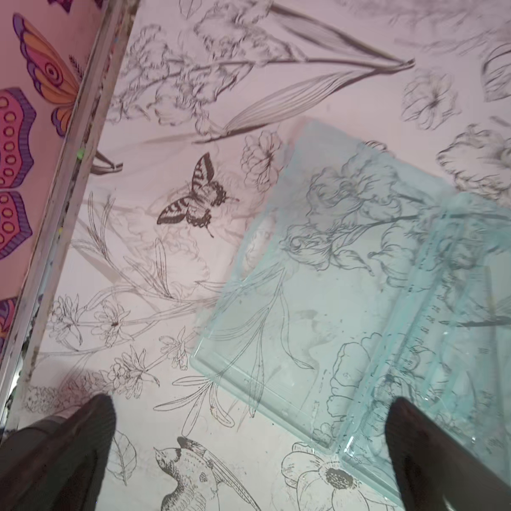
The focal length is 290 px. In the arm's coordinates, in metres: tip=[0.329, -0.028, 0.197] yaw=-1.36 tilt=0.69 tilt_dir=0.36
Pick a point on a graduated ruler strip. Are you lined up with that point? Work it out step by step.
Graduated ruler strip: at (427, 327)
Where the gripper would land if lowered vertically: (275, 348)
Error right in the picture ~ 0.137 m
Error up in the picture ~ 0.020 m
Picture right, in the arm's axes = (cos(yaw), sin(yaw)) = (cos(-1.36), sin(-1.36)) = (0.209, -0.978)
Picture up, in the arm's axes = (-sin(yaw), cos(yaw)) = (0.978, 0.209)
Move = error right * picture right + error up * picture up = 0.137 * (0.209, -0.978) + 0.020 * (0.978, 0.209) = (0.048, -0.130) m
Target = tip + move = (0.329, -0.028) + (0.048, -0.130) = (0.377, -0.158) m
Distance to move = sqrt(0.048**2 + (-0.130)**2) = 0.139 m
Lined up (within 0.02 m)? 0.139 >= 0.02, so no
